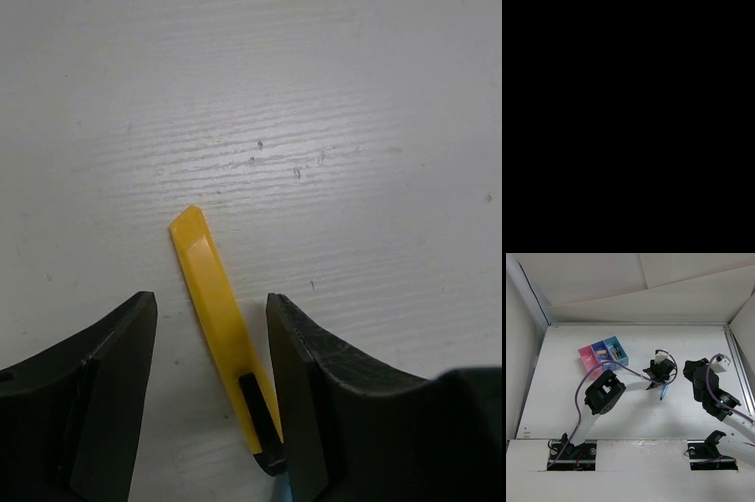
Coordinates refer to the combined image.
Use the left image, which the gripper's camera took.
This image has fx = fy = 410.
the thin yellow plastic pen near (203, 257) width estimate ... 1.5 centimeters
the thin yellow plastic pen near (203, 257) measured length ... 10.1 centimeters
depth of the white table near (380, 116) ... 16.7 centimeters
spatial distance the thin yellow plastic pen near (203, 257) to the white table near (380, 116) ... 9.3 centimeters
